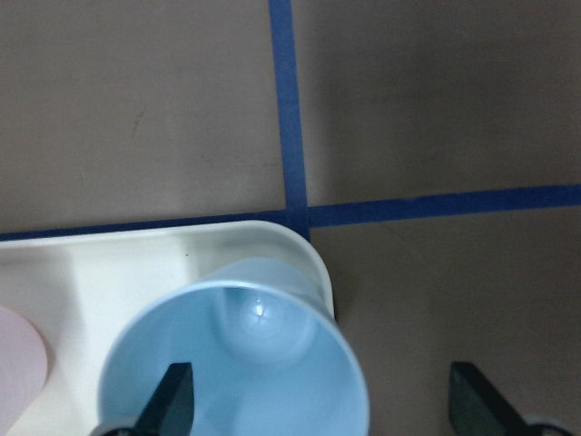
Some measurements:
I want to know how far the smooth pale blue plastic cup near <236, 363> is from the camera.

The smooth pale blue plastic cup near <236, 363> is at a depth of 19 cm.

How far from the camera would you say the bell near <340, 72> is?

I can't see the bell here.

What's the distance from my viewpoint to the glossy cream tray near <92, 272>?

The glossy cream tray near <92, 272> lies at roughly 20 cm from the camera.

